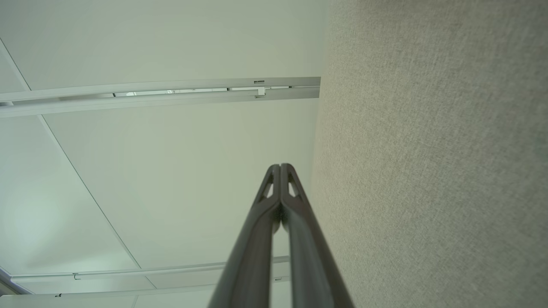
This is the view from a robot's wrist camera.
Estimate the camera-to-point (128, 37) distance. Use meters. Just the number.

0.584

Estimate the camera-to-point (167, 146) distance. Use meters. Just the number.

0.727

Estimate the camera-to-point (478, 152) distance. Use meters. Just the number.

0.129

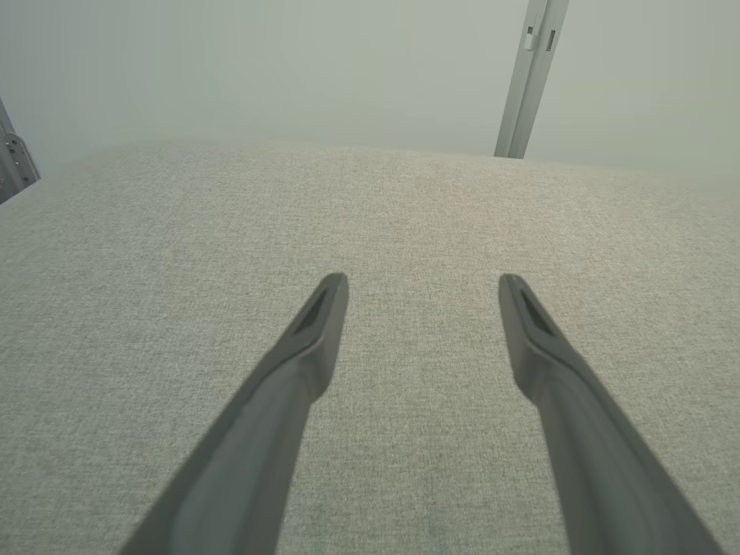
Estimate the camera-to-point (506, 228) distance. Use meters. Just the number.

0.306

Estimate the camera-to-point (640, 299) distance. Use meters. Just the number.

0.244

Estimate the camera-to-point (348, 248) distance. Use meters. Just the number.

0.275

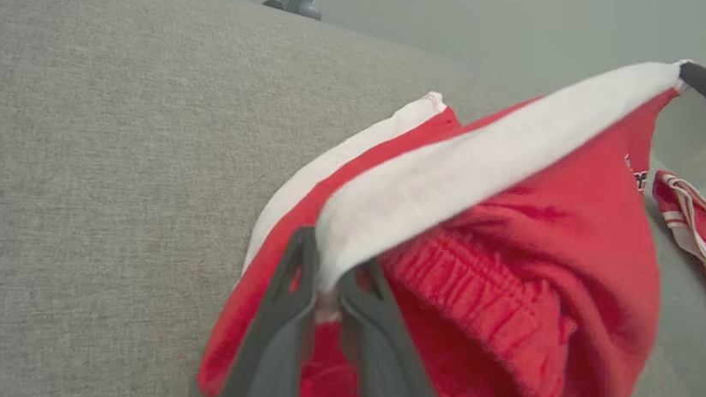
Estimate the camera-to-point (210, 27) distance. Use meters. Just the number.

0.266

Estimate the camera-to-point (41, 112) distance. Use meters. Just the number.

0.173

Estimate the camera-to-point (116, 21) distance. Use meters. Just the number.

0.230

